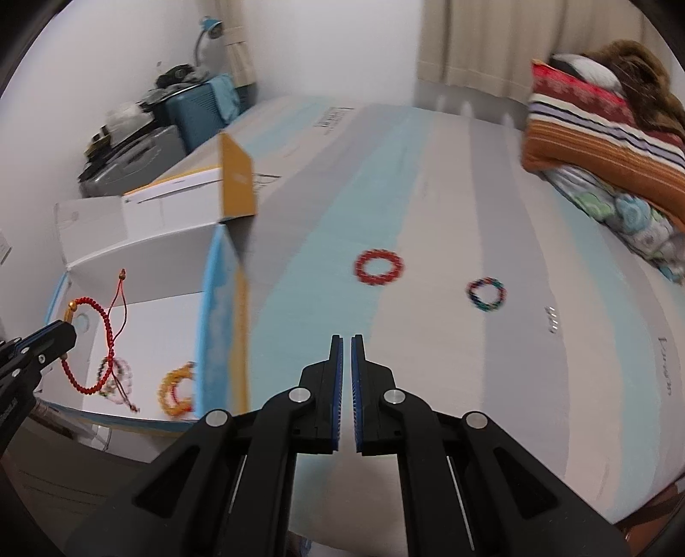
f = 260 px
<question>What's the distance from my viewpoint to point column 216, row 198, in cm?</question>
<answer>48.2</answer>
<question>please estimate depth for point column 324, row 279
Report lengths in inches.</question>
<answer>15.1</answer>
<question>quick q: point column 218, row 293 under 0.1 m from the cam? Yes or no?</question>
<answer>No</answer>
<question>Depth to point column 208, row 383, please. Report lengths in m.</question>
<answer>0.184</answer>
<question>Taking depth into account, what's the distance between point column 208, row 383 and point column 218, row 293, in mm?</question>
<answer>100</answer>
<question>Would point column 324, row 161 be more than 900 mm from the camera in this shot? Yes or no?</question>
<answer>No</answer>
